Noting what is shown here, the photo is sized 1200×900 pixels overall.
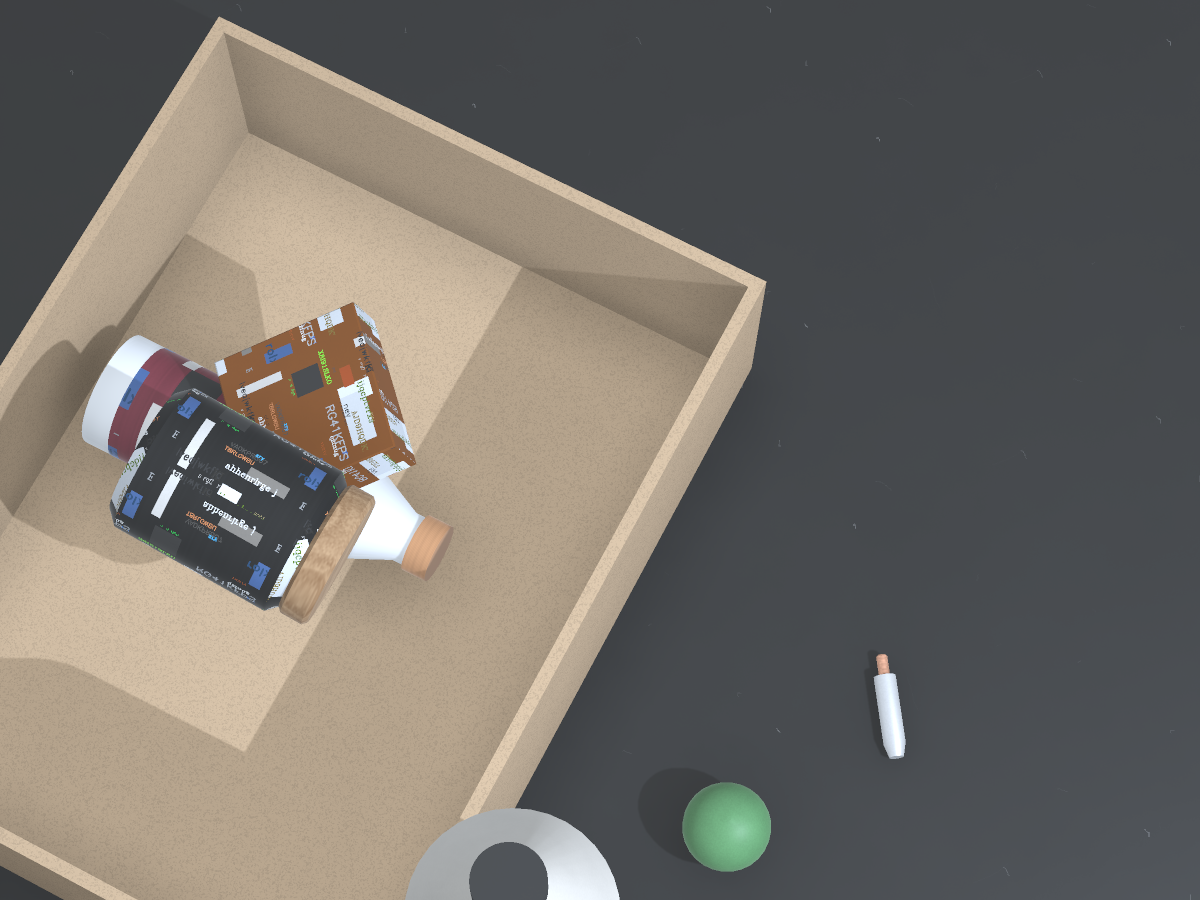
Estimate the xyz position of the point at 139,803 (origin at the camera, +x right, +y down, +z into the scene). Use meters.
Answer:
(-0.225, 0.173, 1.434)

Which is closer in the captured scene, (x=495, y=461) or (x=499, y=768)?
(x=499, y=768)

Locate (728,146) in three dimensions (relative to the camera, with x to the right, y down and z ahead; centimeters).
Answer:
(6.8, -16.0, 155.1)

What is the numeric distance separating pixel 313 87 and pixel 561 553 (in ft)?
0.86

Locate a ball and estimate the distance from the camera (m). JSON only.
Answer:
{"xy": [726, 827], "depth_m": 1.393}

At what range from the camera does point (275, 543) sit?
1322 millimetres

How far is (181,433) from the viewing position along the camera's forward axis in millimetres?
1326

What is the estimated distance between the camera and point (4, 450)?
1421 millimetres

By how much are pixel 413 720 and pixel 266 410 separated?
17.1 cm

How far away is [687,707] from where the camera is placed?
4.772 feet

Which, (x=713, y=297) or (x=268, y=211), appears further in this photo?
(x=268, y=211)

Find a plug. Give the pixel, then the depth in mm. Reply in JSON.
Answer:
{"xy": [889, 709], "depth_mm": 1444}

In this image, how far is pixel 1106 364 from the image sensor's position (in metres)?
1.51

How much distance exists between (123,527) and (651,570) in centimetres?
27.9

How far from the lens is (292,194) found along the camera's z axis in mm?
1537

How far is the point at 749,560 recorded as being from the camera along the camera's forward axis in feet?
4.85

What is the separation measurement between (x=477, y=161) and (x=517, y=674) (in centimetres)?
25.4

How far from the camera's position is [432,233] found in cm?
153.0

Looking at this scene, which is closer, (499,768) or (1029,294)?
(499,768)
